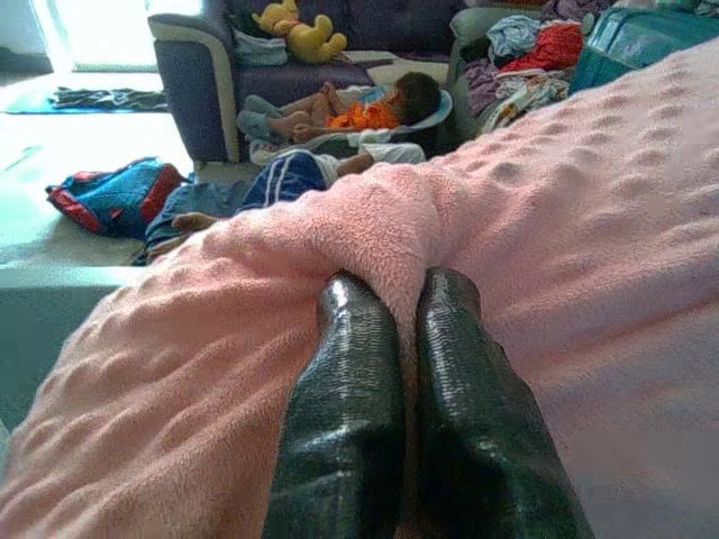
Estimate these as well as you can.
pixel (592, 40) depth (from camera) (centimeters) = 92
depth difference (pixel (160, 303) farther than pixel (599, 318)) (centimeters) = 3
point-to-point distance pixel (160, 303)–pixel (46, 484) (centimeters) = 5
